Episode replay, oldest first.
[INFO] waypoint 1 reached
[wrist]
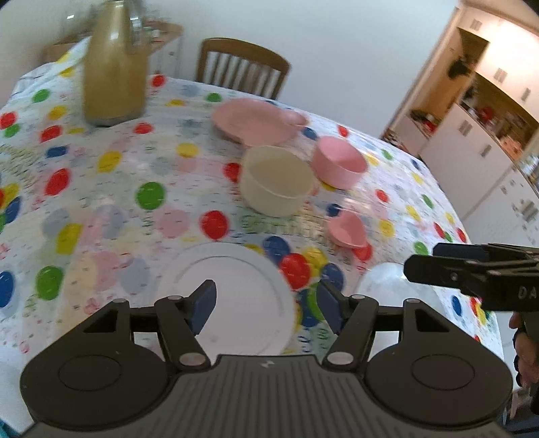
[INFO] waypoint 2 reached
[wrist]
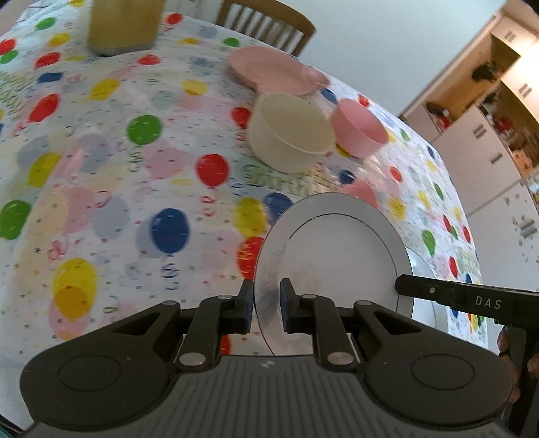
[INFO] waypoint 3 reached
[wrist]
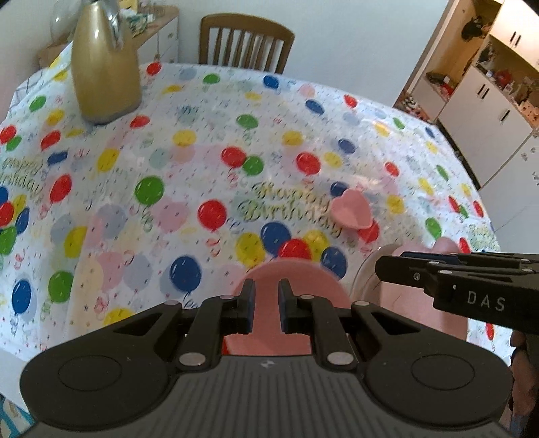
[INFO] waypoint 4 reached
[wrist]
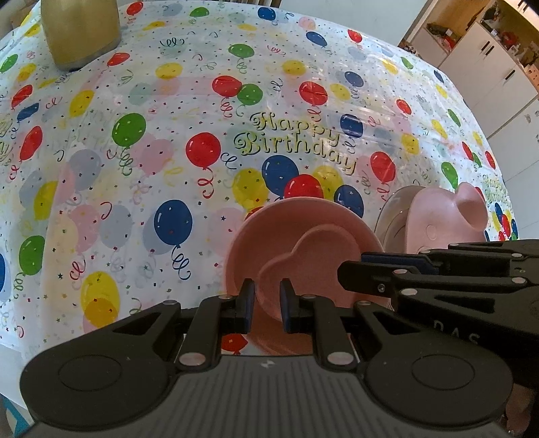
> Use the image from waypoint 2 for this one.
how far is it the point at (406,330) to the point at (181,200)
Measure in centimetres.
23.2 cm
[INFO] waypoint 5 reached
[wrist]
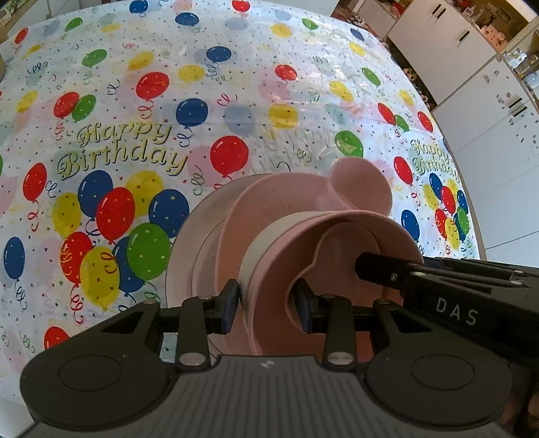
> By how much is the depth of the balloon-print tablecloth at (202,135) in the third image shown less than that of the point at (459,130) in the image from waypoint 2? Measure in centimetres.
151.4 cm
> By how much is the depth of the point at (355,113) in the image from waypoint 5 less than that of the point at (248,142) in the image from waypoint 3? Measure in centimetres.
7.4 cm
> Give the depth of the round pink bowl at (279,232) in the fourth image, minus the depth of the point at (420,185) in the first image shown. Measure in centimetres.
-47.7 cm
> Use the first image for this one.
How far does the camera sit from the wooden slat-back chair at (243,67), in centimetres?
110.5 cm
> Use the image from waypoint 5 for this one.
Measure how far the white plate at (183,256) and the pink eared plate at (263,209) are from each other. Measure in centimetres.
7.8 cm
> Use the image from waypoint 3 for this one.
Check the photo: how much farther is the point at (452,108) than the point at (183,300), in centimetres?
165.0 cm
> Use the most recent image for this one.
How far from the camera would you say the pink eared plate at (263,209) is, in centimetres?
21.8 cm
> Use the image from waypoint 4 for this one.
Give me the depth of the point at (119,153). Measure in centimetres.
25.1 cm
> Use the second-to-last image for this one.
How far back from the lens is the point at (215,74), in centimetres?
31.6 cm
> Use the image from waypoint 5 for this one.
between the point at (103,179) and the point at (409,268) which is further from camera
the point at (103,179)
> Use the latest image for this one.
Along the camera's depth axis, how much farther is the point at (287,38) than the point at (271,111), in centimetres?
7.0 cm
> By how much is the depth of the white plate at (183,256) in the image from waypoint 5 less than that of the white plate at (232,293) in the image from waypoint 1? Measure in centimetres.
8.8 cm
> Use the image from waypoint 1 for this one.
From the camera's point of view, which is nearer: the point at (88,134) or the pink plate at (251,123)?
the point at (88,134)
